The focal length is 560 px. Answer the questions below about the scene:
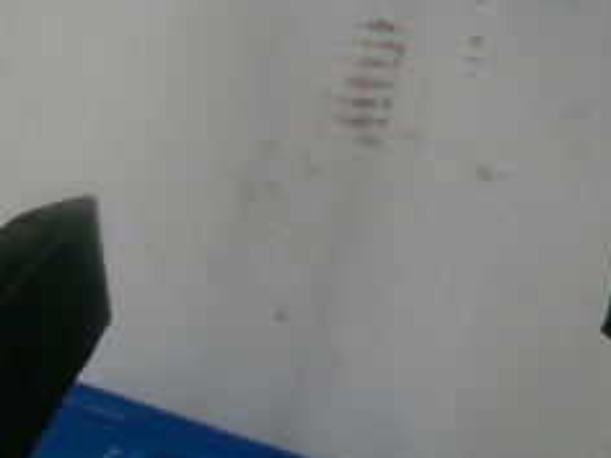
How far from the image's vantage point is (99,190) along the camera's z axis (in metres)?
0.36

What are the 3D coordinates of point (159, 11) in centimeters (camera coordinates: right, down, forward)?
(-9.1, -13.5, 34.2)

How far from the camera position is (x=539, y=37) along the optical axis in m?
0.30

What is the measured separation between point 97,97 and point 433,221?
0.732 ft

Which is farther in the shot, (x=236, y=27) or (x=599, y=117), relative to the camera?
(x=236, y=27)

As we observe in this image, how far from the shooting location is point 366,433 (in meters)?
0.34

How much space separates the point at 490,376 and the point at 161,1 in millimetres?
297

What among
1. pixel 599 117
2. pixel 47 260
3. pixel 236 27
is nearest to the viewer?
pixel 47 260

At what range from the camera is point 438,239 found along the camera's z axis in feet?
1.06

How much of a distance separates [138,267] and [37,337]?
0.953 feet

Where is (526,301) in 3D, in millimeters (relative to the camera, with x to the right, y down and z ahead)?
(123, 40, 316)

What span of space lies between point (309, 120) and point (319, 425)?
183 mm

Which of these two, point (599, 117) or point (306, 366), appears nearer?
point (599, 117)

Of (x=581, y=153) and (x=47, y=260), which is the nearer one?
(x=47, y=260)

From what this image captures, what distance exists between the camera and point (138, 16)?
0.34m

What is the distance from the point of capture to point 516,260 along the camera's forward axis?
0.32 metres

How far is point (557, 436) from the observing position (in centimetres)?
31.9

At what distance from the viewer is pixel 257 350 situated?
1.136 ft

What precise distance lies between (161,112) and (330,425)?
0.22 metres

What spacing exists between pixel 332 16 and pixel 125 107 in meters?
0.14

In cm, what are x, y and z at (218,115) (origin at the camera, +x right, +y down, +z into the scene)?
(-5.3, -7.0, 34.0)

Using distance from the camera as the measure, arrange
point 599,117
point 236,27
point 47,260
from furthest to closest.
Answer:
point 236,27
point 599,117
point 47,260

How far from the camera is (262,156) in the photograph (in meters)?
0.34
